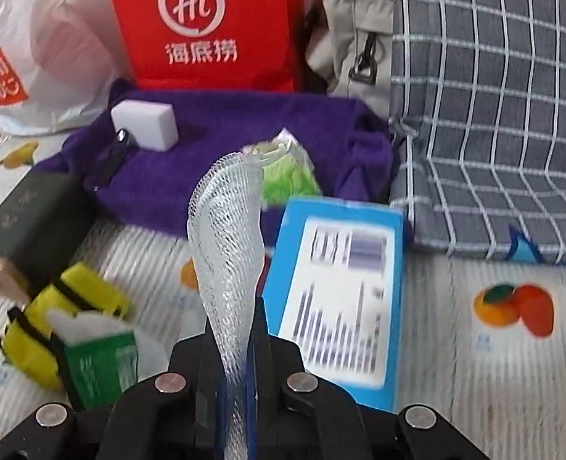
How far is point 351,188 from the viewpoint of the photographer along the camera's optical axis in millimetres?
334

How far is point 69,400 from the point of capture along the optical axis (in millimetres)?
216

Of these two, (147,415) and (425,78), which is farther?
(425,78)

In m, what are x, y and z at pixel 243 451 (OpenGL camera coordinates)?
(-0.009, -0.061, -0.092)

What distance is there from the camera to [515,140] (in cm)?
36.3

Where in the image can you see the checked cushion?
[493, 86]

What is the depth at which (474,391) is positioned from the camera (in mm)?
234

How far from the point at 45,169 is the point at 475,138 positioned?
0.479m

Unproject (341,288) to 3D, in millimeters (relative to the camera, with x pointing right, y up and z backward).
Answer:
(36, -36, -233)

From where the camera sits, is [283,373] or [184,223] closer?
[283,373]

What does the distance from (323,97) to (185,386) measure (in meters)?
0.420

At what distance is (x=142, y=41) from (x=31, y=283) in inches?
13.31

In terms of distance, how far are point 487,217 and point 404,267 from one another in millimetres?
95

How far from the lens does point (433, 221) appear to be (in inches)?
12.15

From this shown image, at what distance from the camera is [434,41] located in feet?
1.051

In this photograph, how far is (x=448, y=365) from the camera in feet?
0.818

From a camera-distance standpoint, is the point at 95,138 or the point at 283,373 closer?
the point at 283,373

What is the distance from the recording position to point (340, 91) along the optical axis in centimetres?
44.1
